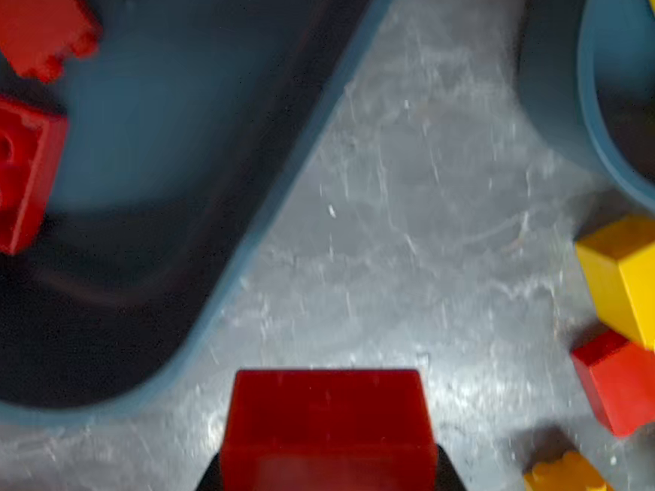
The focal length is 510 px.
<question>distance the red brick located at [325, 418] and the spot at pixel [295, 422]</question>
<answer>0.005 meters</answer>
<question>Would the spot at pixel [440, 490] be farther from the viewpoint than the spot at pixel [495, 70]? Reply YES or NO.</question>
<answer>NO</answer>
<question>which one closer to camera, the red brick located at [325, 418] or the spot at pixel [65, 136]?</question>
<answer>the red brick located at [325, 418]</answer>
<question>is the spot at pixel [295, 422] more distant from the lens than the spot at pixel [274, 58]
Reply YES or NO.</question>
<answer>NO</answer>
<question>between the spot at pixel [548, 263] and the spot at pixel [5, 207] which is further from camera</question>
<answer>the spot at pixel [548, 263]</answer>
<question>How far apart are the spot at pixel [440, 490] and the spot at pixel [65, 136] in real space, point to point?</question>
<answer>0.181 meters</answer>
